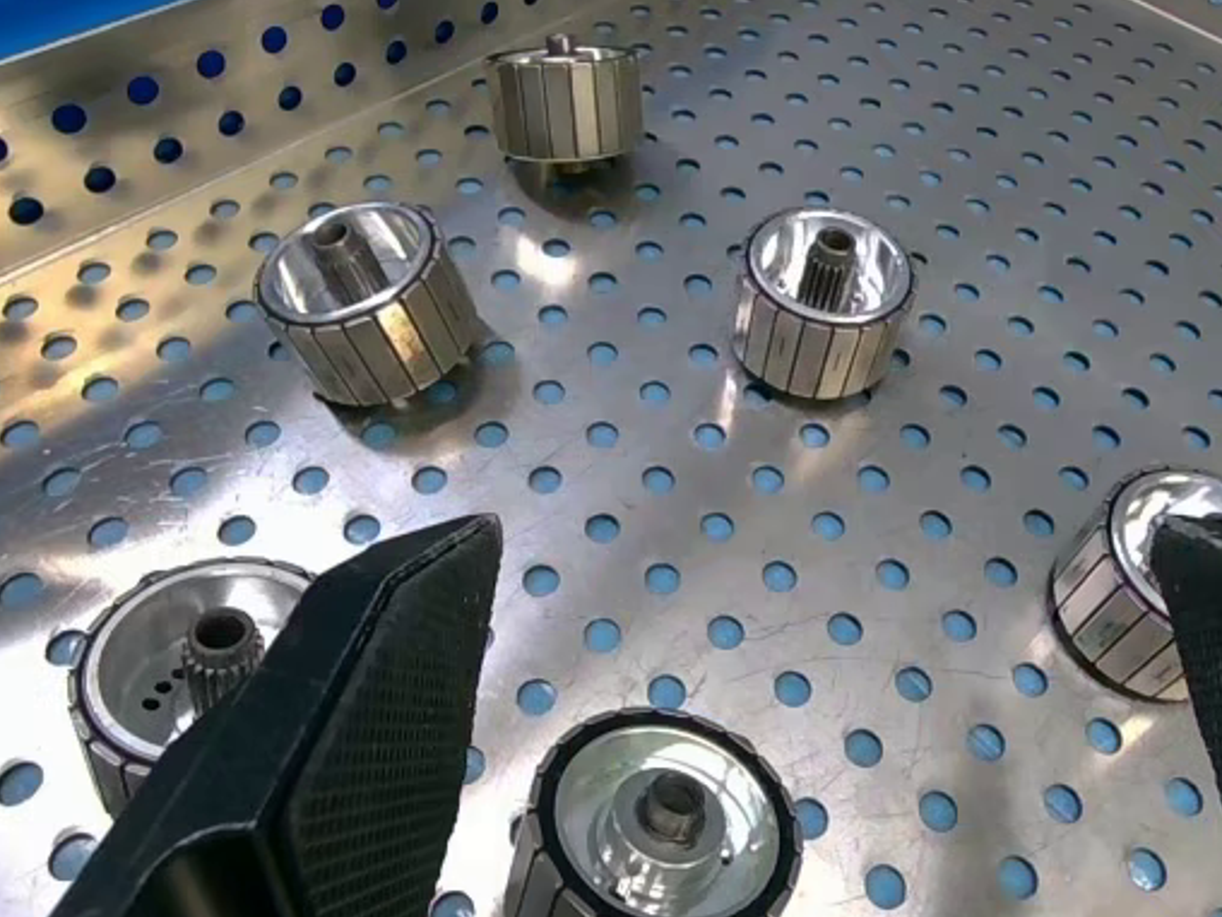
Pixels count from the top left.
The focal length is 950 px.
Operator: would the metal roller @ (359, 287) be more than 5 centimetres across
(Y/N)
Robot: N
